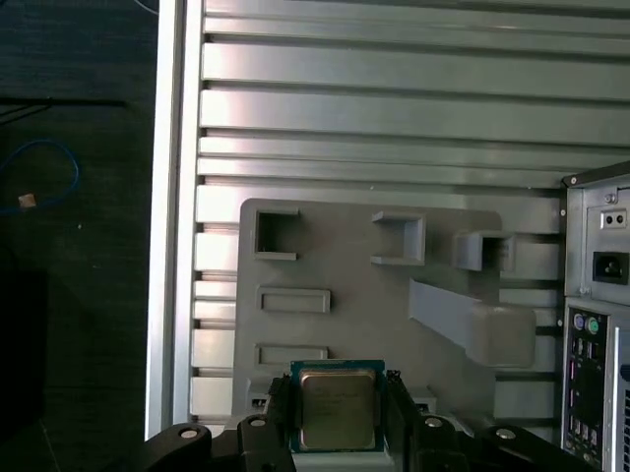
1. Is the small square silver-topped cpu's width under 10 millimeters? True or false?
False
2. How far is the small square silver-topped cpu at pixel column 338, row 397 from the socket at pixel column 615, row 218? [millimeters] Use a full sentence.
The distance of the small square silver-topped cpu at pixel column 338, row 397 from the socket at pixel column 615, row 218 is about 275 millimeters.
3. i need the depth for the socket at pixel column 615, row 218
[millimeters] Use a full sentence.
In this image, the depth of the socket at pixel column 615, row 218 is roughly 292 millimeters.
